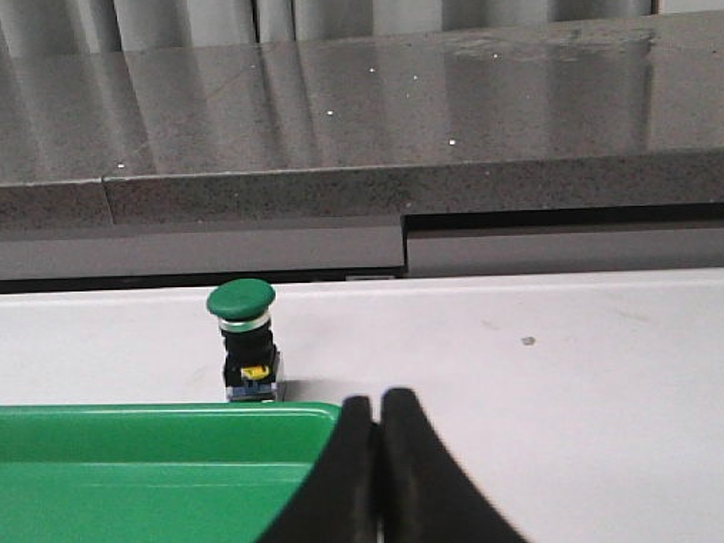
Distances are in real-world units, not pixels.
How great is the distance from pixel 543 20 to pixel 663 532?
3.003 ft

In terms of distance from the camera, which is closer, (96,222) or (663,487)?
(663,487)

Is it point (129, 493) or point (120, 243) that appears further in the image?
point (120, 243)

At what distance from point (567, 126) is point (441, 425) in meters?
0.283

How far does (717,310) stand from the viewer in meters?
0.481

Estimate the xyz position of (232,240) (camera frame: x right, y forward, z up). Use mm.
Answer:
(-104, 563, 25)

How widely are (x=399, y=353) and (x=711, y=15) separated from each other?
0.811 m

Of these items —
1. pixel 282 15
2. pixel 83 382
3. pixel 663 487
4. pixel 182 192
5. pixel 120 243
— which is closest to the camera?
pixel 663 487

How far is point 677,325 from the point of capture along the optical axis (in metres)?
0.469

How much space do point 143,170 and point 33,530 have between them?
0.280m

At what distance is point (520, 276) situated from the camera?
54.5cm

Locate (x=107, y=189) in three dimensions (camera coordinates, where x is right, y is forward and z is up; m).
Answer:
(-0.192, 0.536, 0.062)

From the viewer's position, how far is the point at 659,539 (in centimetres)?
32.0

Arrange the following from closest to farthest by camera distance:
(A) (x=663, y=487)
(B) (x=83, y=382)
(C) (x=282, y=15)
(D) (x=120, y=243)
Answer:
(A) (x=663, y=487), (B) (x=83, y=382), (D) (x=120, y=243), (C) (x=282, y=15)

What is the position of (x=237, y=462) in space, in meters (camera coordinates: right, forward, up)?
(-0.067, 0.386, -0.103)

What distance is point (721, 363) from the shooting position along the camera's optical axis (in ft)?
1.409

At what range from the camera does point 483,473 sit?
365 mm

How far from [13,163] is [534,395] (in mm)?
459

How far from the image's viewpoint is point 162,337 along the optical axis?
51.3cm

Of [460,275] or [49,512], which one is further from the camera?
[460,275]

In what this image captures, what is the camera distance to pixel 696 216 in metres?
0.524

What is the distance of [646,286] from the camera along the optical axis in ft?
1.691

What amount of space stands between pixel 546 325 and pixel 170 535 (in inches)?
10.76
